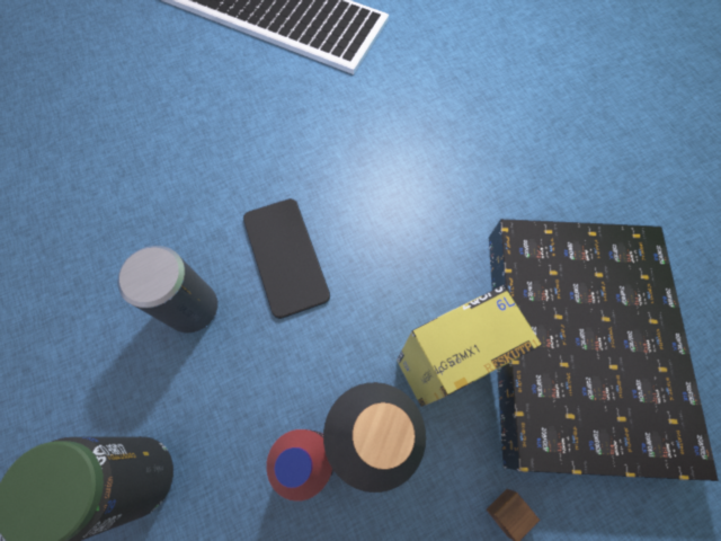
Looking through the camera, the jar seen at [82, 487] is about 33.5 centimeters away.
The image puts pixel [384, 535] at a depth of 45.8 centimeters.
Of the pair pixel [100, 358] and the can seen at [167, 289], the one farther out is pixel [100, 358].
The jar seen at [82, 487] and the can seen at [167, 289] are 17.6 centimeters apart.
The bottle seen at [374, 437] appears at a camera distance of 21.1 centimeters.
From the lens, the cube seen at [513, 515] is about 43.7 centimeters away.
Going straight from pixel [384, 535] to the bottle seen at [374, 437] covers 31.7 centimeters.
